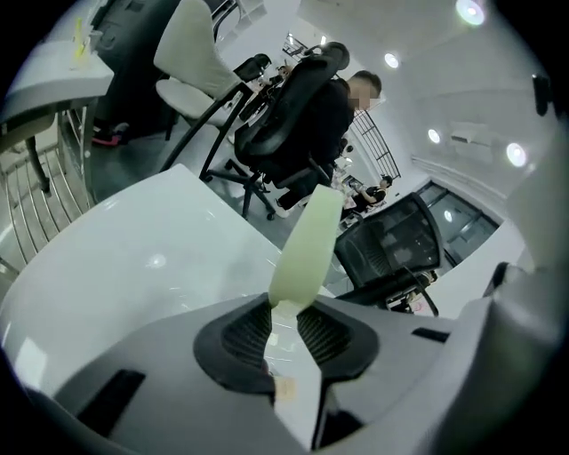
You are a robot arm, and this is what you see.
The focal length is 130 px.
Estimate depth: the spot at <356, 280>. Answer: 797 millimeters
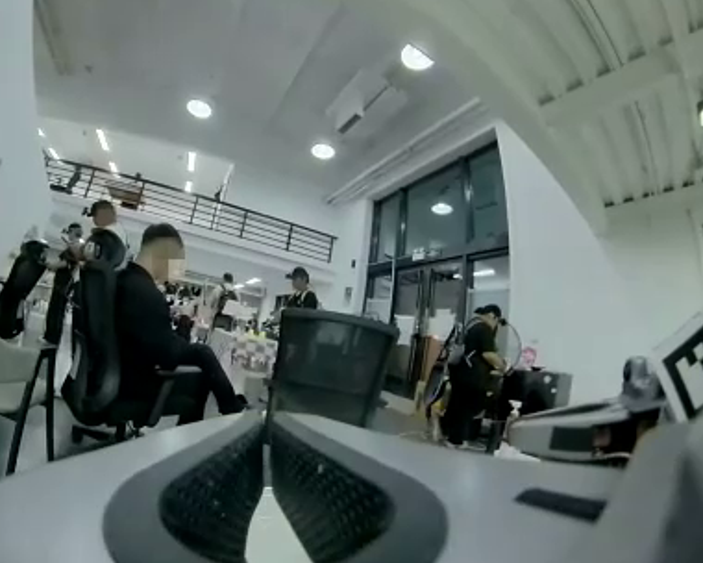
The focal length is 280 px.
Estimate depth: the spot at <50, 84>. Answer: 3081 millimeters
